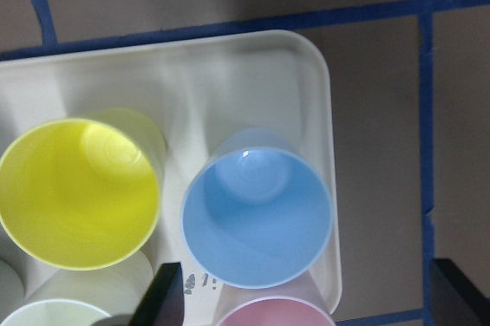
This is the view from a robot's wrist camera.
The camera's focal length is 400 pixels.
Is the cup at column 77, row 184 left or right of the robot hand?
Left
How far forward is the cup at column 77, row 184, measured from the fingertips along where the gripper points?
81 millimeters
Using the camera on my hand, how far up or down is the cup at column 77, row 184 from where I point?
13 millimeters up
